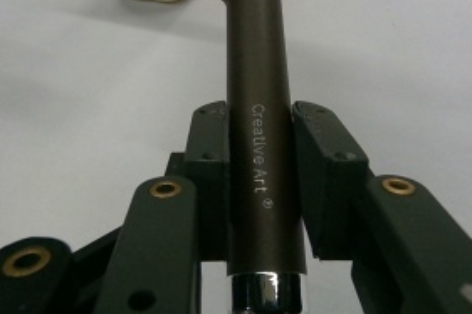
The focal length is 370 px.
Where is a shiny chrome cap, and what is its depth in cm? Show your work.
Location: (267, 301)
Edge pixels: (230, 297), (304, 297)
Span in pixels = 304 - 230 = 74 px
Actual span ≈ 1.6 cm
Distance from the camera = focal length * actual span / span in pixels = 370 * 1.6 / 74 = 8.0 cm
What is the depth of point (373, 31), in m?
0.242
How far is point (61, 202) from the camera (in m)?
0.225
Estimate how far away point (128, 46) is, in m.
0.286
